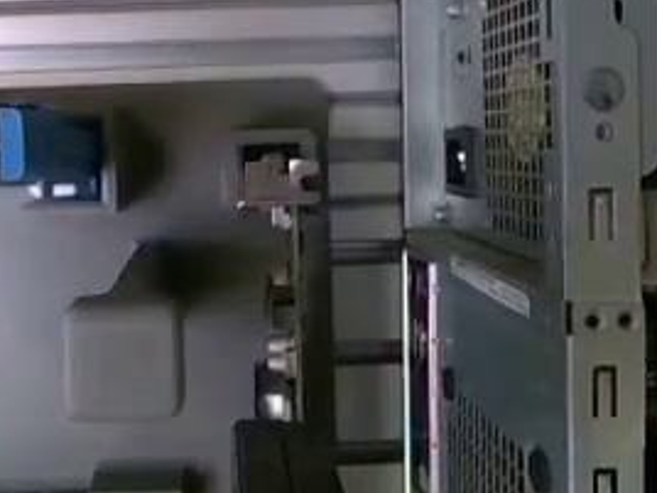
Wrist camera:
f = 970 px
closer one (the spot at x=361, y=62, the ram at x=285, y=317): ram at x=285, y=317
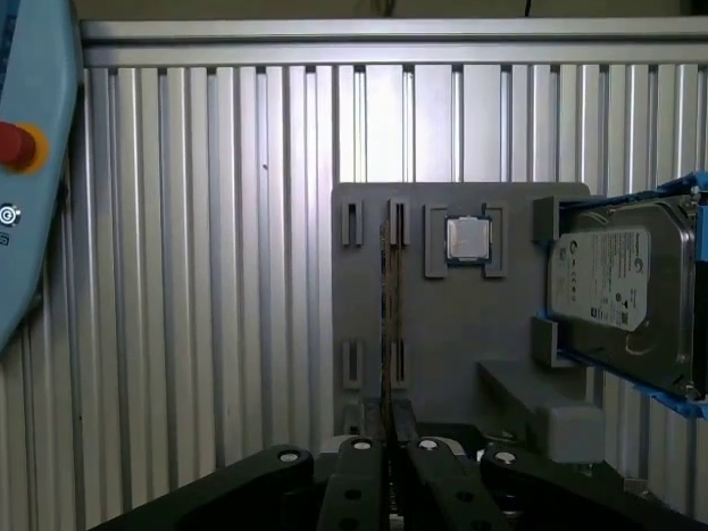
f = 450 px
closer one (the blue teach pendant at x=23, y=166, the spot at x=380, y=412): spot at x=380, y=412
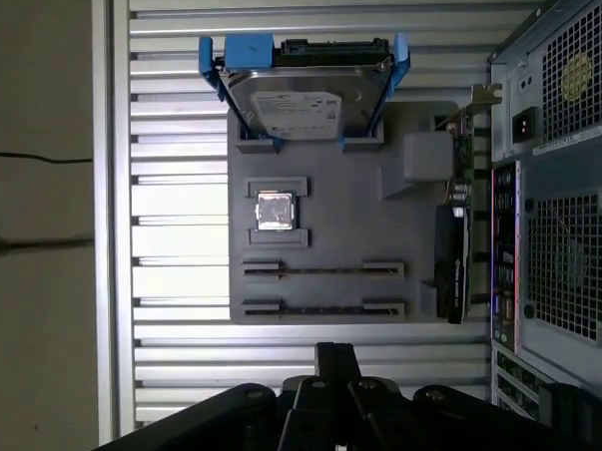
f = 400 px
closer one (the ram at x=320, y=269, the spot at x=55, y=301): ram at x=320, y=269
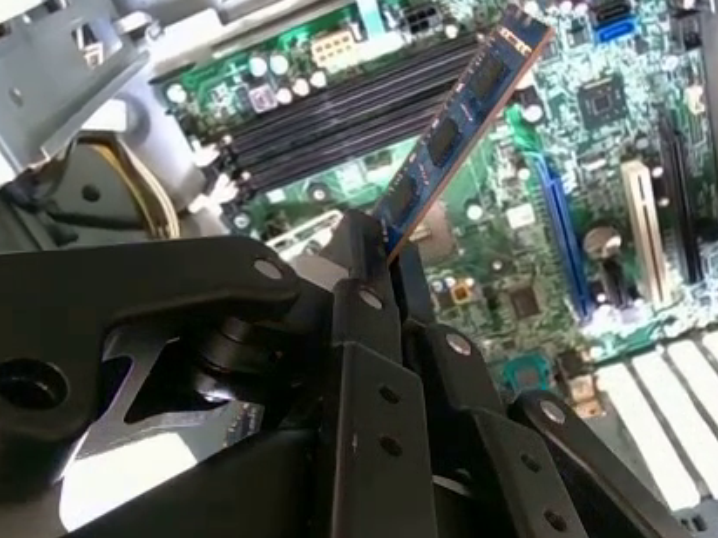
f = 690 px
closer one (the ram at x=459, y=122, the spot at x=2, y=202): ram at x=459, y=122
